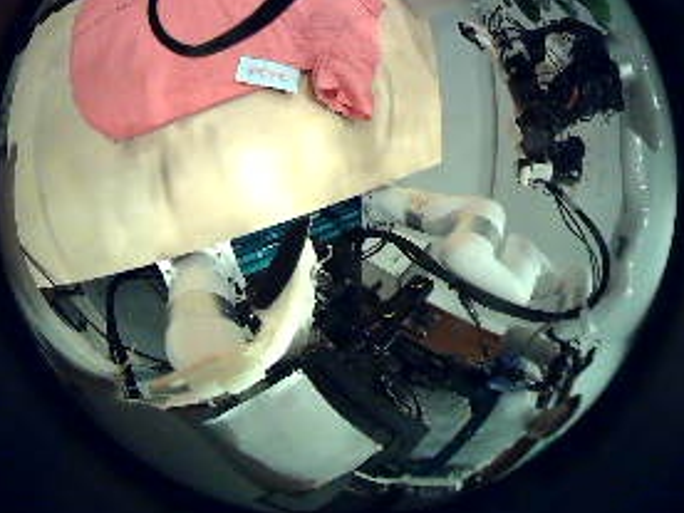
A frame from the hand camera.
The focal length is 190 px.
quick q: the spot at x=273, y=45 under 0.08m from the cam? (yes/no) No
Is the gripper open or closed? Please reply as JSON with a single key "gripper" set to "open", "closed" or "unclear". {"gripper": "unclear"}
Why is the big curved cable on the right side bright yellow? It isn't yellow; it's black.
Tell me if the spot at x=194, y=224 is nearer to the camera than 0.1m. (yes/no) No
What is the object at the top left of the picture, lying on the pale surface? A piece of folded fabric, likely a shirt
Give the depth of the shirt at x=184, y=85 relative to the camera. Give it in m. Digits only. 0.117
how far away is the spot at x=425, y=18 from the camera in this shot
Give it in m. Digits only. 0.247
